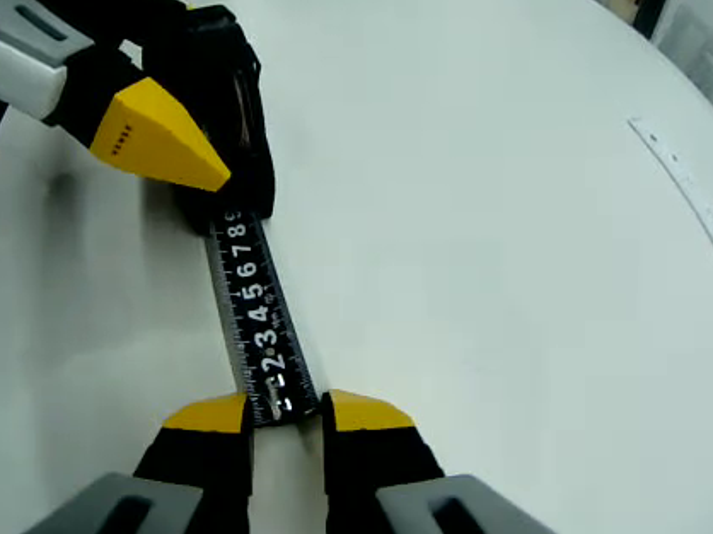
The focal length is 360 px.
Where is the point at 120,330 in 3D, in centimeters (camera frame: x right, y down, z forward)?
(-10.0, 3.0, 13.0)

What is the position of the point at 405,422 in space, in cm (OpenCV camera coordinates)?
(1.4, 4.2, 9.2)

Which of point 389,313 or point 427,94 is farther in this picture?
point 427,94

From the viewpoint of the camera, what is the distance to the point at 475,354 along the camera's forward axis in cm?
14.8

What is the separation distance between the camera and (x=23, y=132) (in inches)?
7.03

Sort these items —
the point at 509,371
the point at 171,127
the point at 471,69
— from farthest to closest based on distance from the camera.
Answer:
the point at 471,69 > the point at 509,371 > the point at 171,127

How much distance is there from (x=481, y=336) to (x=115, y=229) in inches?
7.22

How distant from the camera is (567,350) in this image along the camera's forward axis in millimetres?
152

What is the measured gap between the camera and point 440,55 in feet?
0.865

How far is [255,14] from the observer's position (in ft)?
0.908

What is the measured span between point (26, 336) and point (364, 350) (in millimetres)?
160

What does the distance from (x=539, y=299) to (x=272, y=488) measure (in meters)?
0.144

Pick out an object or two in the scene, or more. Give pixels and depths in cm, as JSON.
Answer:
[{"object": "case", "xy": [234, 116], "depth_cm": 11.9}]

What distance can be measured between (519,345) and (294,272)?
0.108m

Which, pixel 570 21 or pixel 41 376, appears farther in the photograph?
pixel 570 21

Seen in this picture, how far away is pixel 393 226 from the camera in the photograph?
0.173 m

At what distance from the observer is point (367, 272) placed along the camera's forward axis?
160 millimetres

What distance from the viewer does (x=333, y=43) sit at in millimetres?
254
